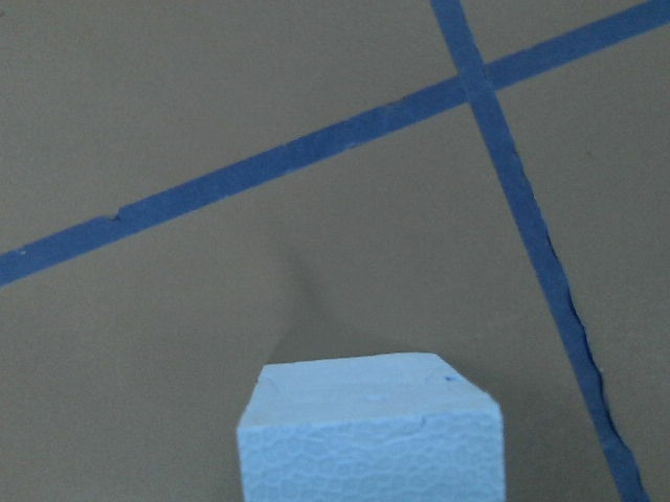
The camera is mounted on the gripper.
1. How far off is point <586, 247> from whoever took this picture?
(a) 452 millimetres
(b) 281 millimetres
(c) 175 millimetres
(c)
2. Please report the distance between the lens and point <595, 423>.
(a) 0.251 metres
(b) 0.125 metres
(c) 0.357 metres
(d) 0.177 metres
(d)
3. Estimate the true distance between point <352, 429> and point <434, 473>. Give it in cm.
2.2 centimetres.
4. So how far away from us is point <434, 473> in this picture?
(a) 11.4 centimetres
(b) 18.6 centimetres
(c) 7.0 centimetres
(a)
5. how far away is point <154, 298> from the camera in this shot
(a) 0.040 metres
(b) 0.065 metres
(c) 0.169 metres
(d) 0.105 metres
(c)
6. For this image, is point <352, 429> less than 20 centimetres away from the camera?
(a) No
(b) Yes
(b)
